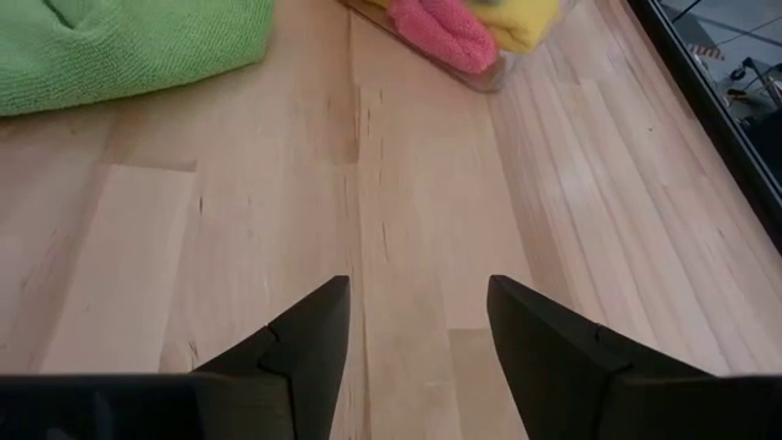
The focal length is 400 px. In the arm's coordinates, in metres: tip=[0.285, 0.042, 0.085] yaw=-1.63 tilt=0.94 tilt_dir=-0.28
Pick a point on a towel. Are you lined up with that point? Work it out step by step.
Towel: at (517, 20)
Going straight down, the gripper lands at: (347, 366)
Gap right in the image: about 0.106 m
Gap up in the image: about 0.250 m
Image right, in the arm's axes = (cos(yaw), sin(yaw)) = (cos(-1.63), sin(-1.63)) = (-0.059, -0.998)
Image up, in the arm's axes = (-sin(yaw), cos(yaw)) = (0.998, -0.059)
Move = gap right * image right + gap up * image up = 0.106 * (-0.059, -0.998) + 0.250 * (0.998, -0.059) = (0.243, -0.121) m
Goal = tip + move = (0.285, 0.042) + (0.243, -0.121) = (0.528, -0.079) m
Length of the move = sqrt(0.243^2 + (-0.121)^2) = 0.271 m
Lined up (within 0.02 m)? 0.271 >= 0.02, so no
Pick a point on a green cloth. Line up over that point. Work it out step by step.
Green cloth: at (91, 50)
Going straight down, the gripper lands at: (347, 366)
Gap right in the image: about -0.144 m
Gap up in the image: about 0.131 m
Image right, in the arm's axes = (cos(yaw), sin(yaw)) = (cos(-1.63), sin(-1.63)) = (-0.059, -0.998)
Image up, in the arm's axes = (-sin(yaw), cos(yaw)) = (0.998, -0.059)
Move = gap right * image right + gap up * image up = -0.144 * (-0.059, -0.998) + 0.131 * (0.998, -0.059) = (0.139, 0.136) m
Goal = tip + move = (0.285, 0.042) + (0.139, 0.136) = (0.424, 0.178) m
Length of the move = sqrt(0.139^2 + 0.136^2) = 0.194 m
Already lined up (within 0.02 m)? 0.194 >= 0.02, so no
